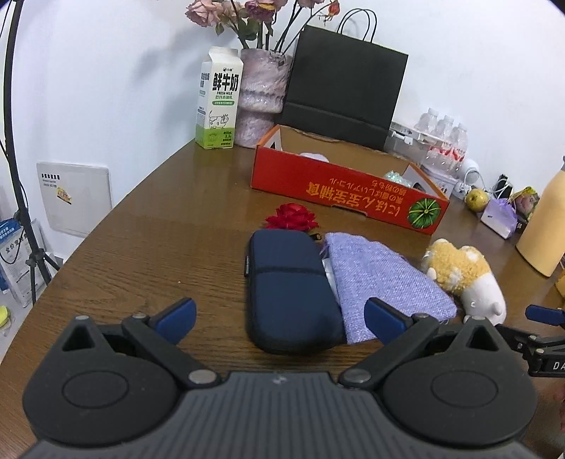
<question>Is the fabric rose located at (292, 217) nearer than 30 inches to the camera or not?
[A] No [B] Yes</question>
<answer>[B] Yes</answer>
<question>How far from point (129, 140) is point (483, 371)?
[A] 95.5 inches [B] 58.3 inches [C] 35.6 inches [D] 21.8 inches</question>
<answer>[C] 35.6 inches</answer>
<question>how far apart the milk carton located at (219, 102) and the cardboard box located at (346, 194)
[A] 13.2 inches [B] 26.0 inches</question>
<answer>[A] 13.2 inches</answer>
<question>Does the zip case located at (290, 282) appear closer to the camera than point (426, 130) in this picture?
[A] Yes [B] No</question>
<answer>[A] Yes</answer>
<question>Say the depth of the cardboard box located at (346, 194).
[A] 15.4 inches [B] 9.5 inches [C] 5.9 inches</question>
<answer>[A] 15.4 inches</answer>
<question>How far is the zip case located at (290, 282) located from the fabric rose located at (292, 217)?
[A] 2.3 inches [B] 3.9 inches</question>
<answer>[B] 3.9 inches</answer>
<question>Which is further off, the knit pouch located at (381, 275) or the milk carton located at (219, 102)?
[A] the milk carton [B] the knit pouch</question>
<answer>[A] the milk carton</answer>
